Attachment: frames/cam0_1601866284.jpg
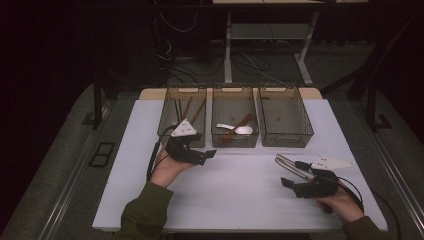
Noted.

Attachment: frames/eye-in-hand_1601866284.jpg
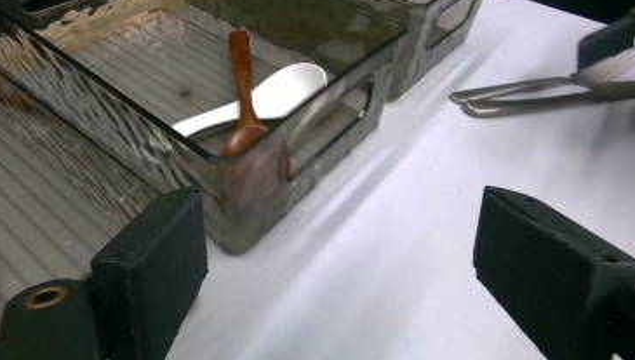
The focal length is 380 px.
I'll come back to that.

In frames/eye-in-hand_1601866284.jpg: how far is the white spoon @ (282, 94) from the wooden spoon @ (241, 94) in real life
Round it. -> 3 cm
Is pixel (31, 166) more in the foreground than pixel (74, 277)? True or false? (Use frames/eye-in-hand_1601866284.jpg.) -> false
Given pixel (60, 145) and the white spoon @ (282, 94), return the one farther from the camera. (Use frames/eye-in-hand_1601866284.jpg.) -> the white spoon @ (282, 94)
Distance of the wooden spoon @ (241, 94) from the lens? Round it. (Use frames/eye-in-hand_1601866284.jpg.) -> 26 cm
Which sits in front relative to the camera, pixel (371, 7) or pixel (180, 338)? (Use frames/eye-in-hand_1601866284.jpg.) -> pixel (180, 338)
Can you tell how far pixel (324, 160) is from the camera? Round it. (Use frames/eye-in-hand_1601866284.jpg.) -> 23 cm
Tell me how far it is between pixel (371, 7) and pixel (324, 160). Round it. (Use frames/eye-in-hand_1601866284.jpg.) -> 11 cm
